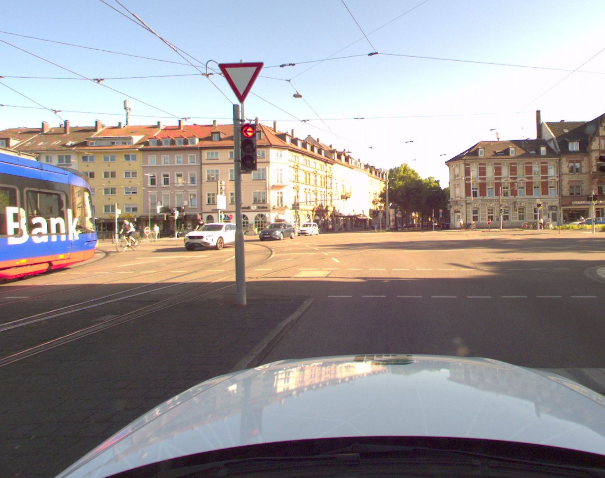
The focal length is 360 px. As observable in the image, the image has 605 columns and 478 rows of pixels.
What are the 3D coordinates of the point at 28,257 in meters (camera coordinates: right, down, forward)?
(-6.96, 0.43, 11.24)

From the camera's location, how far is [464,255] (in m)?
13.3

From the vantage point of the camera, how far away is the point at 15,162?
10.8 meters

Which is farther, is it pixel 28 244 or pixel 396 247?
pixel 396 247

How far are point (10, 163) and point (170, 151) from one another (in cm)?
5606

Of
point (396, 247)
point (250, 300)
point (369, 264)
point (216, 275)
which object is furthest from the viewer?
point (396, 247)

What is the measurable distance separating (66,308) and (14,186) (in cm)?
523

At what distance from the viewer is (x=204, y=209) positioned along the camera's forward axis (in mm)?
62864

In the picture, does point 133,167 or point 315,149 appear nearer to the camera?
point 133,167

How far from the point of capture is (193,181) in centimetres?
6363

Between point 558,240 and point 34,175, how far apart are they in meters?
23.9

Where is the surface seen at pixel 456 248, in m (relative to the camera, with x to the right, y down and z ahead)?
(7.69, 0.48, 16.63)

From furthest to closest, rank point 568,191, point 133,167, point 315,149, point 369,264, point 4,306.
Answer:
point 315,149
point 133,167
point 568,191
point 369,264
point 4,306

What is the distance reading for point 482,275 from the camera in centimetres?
875

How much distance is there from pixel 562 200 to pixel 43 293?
61.7 m

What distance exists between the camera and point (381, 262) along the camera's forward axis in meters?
12.1

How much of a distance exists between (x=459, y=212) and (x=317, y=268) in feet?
165

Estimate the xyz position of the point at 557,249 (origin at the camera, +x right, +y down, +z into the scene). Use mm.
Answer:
(11556, 545, 14249)

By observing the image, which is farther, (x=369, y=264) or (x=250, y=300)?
(x=369, y=264)

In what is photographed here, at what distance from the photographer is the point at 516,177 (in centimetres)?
5076

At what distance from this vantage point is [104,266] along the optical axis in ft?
48.0

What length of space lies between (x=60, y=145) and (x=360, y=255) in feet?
228

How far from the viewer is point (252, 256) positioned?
16363 millimetres
